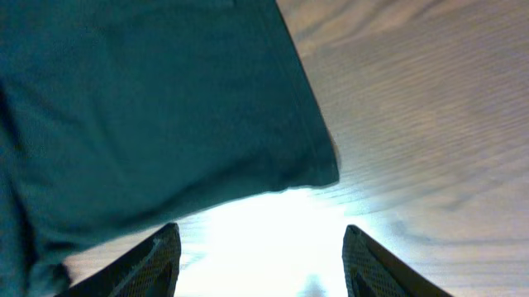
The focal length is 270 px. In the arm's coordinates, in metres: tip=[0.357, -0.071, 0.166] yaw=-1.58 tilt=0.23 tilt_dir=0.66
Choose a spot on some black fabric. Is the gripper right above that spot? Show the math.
Black fabric: at (160, 107)
Spot straight below the gripper: (289, 139)
Gap right in the picture: about -0.133 m
Gap up in the picture: about 0.029 m
Picture right, in the arm's axes = (cos(yaw), sin(yaw)) = (cos(-1.58), sin(-1.58)) = (-0.009, -1.000)
Picture up, in the arm's axes = (-sin(yaw), cos(yaw)) = (1.000, -0.009)
Move = gap right * picture right + gap up * picture up = -0.133 * (-0.009, -1.000) + 0.029 * (1.000, -0.009) = (0.030, 0.133) m
Target = tip + move = (0.357, -0.071) + (0.030, 0.133) = (0.387, 0.062) m
Distance to move = sqrt(0.030^2 + 0.133^2) = 0.136 m
Lined up (within 0.02 m)? 0.136 >= 0.02, so no
